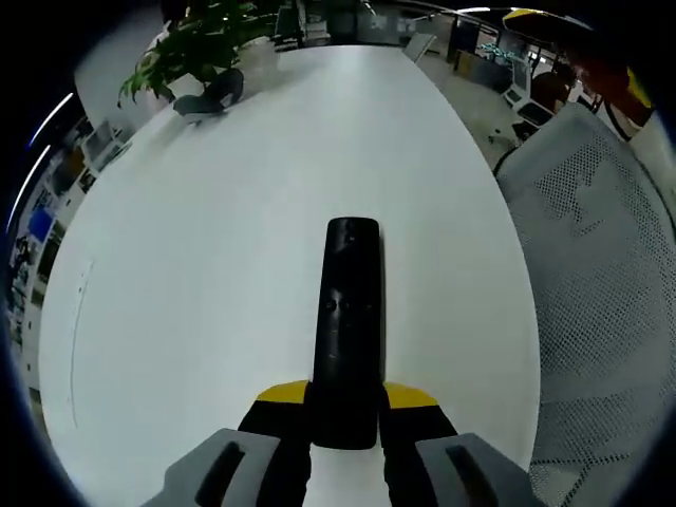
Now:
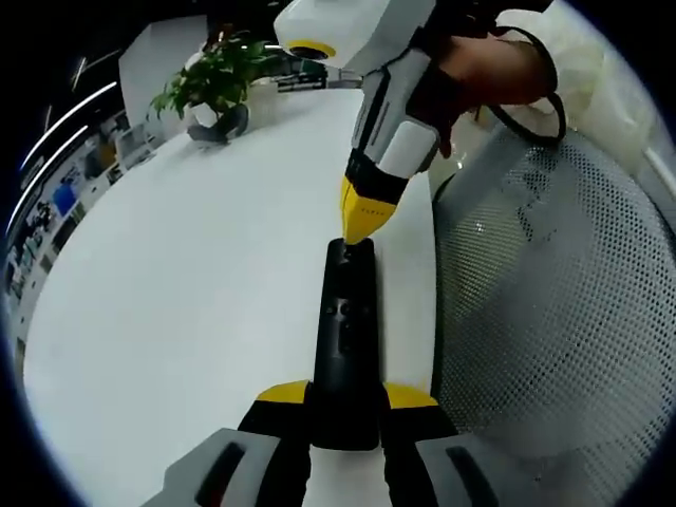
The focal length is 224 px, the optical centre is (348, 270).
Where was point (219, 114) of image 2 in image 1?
[206, 84]
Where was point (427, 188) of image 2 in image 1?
[482, 158]
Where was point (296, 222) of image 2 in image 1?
[380, 200]
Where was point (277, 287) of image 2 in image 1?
[397, 284]
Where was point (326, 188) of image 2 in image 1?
[391, 157]
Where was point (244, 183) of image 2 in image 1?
[278, 154]
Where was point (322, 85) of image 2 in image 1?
[299, 44]
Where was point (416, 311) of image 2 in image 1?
[519, 288]
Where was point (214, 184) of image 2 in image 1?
[234, 159]
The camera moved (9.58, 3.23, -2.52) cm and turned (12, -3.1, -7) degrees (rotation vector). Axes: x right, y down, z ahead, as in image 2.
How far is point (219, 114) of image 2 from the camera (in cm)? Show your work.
In image 1: (206, 84)
Lens distortion: too large to triangulate
Depth ≈ 42.3 cm
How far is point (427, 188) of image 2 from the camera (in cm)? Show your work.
In image 1: (482, 158)
Lens distortion: too large to triangulate
Depth ≈ 26.0 cm
